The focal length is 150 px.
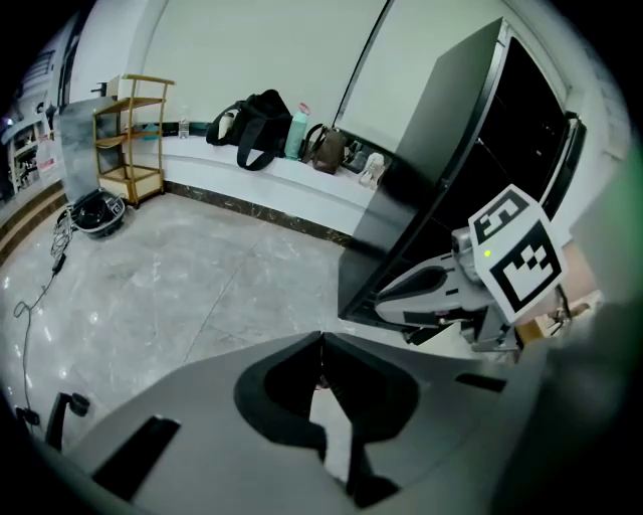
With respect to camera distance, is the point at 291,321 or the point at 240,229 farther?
the point at 240,229

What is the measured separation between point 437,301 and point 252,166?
2.823 ft

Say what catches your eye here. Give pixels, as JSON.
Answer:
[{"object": "wooden shelf", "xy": [131, 137]}]

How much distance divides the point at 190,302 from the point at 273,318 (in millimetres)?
317

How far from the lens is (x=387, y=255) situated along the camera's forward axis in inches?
15.16

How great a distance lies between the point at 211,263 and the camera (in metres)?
0.59

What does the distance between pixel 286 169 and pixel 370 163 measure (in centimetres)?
44.1

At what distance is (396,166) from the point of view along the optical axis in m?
0.46

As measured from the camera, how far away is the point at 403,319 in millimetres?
140

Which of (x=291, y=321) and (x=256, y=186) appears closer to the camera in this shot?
(x=291, y=321)

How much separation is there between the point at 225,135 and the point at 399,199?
1.04m

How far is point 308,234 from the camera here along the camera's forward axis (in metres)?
0.98

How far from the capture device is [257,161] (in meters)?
0.67

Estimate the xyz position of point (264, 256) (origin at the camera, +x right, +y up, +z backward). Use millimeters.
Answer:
(-280, 0, -727)

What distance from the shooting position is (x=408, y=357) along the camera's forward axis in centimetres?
6.0

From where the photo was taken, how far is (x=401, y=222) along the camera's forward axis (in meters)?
0.36

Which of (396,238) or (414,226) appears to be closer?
(414,226)

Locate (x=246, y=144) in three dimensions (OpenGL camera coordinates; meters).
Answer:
(-0.359, 0.544, -0.590)
